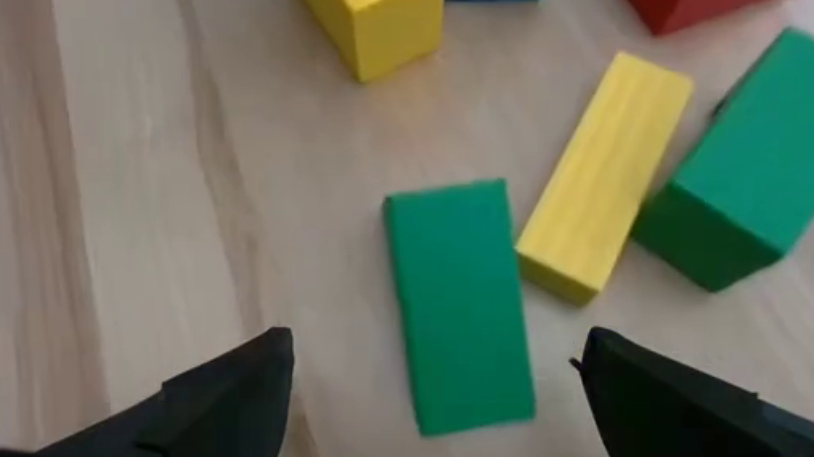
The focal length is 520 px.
Laterally, the flat green block at [459, 302] lies away from the gripper tips by 0.4cm to the right.
To line the gripper up with the bigger green block at [763, 149], it needs to move 7.6cm to the right.
Laterally, the yellow bar at [604, 175] lies away from the gripper tips by 4.4cm to the right.
In the pointing direction, the distance still to close between the jaws and the yellow bar at [604, 175] is 4.2cm.
The axial distance from the jaws to the flat green block at [459, 302] is 2.0cm.
Measured in the wrist cam image, the yellow bar at [604, 175]'s vertical distance from the end effector's aim line is 2.7cm up.
